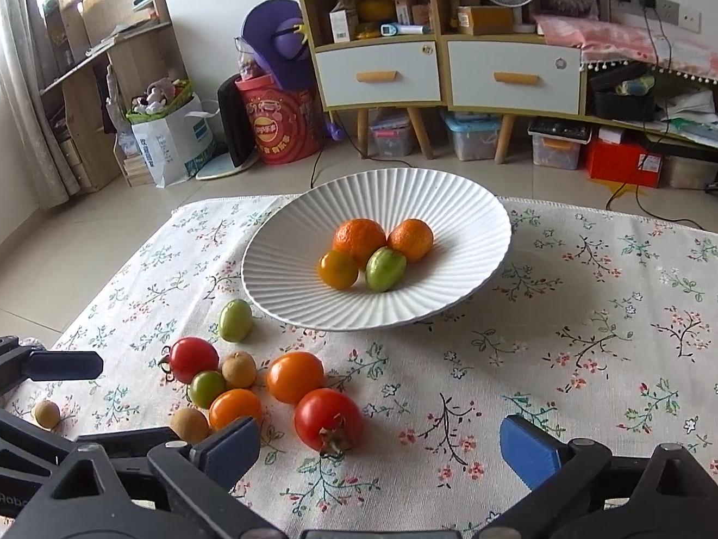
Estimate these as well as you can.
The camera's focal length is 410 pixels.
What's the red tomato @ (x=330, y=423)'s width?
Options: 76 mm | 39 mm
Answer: 39 mm
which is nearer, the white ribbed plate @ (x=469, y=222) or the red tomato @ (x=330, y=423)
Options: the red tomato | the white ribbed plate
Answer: the red tomato
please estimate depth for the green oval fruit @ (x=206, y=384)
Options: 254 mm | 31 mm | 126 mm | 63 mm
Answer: 254 mm
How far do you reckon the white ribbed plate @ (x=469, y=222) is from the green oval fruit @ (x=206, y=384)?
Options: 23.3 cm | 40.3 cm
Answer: 23.3 cm
